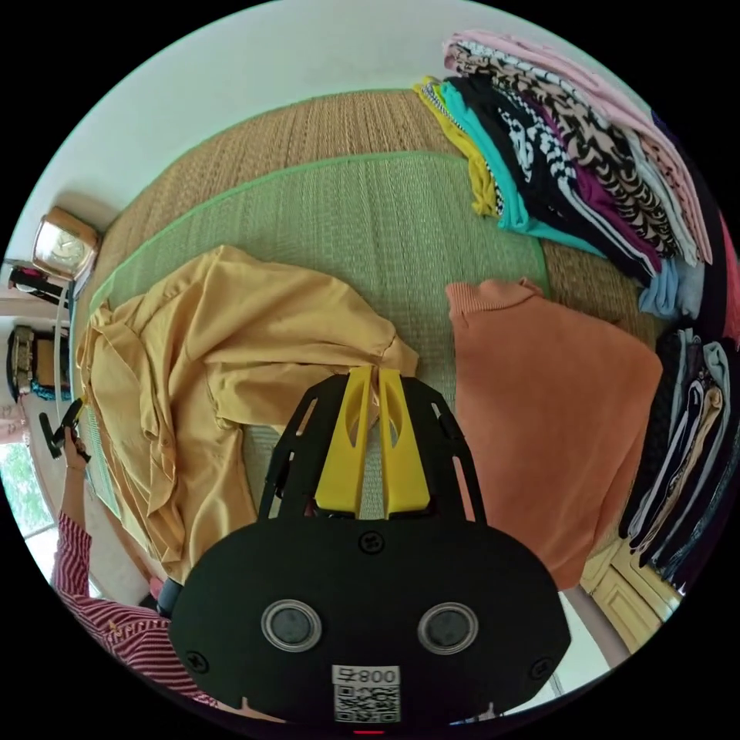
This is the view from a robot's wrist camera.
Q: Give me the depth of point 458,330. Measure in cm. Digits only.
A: 17.7
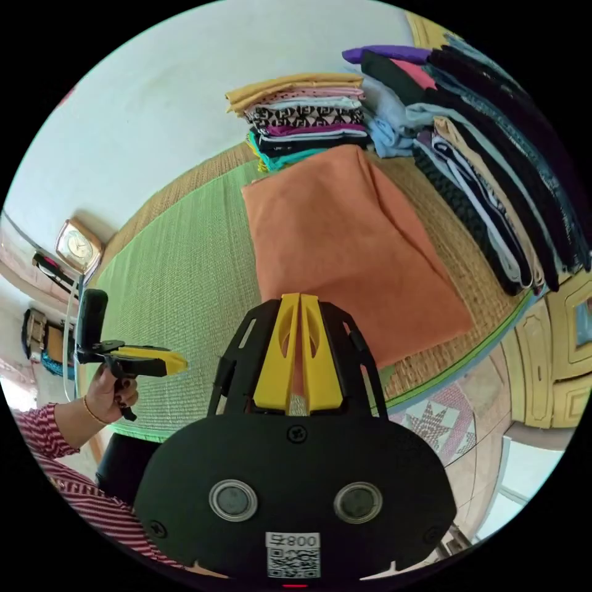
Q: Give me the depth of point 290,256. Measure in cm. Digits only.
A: 20.9
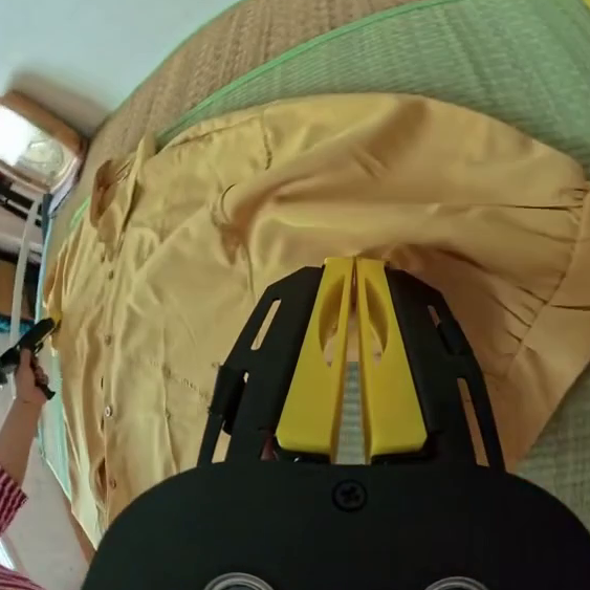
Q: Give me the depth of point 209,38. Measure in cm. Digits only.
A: 38.1
